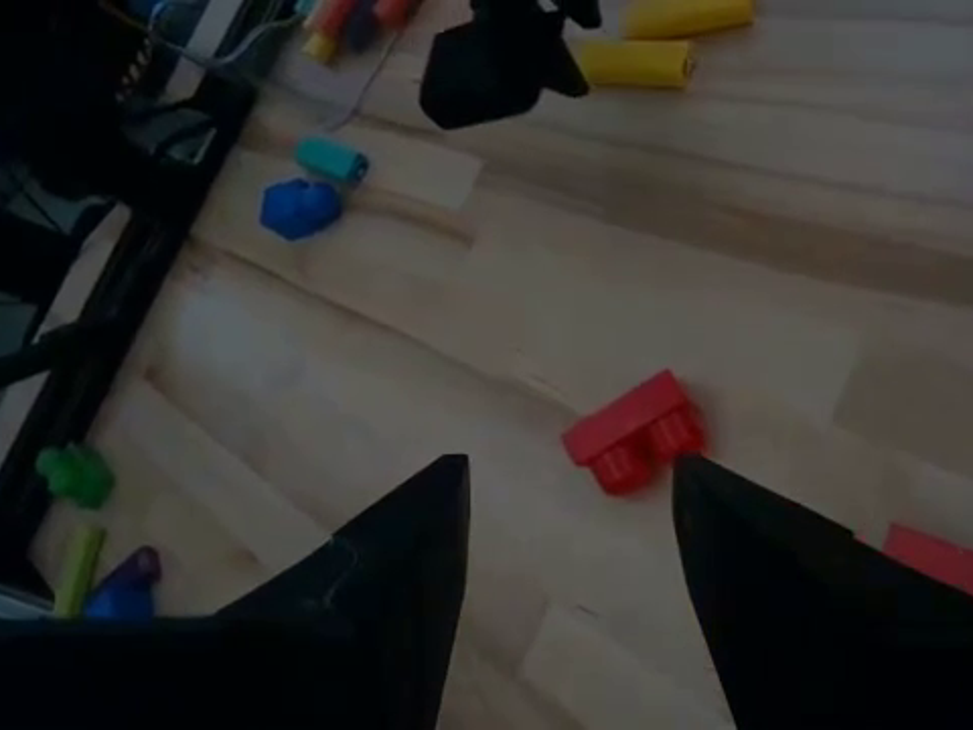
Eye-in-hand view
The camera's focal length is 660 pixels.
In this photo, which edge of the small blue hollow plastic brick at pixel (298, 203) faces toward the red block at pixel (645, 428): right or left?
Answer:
Right
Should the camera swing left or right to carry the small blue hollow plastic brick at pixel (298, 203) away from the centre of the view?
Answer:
Right
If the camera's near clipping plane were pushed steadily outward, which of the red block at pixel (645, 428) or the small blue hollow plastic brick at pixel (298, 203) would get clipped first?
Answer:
The red block
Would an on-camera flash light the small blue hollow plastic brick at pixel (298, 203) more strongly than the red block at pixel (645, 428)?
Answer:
No
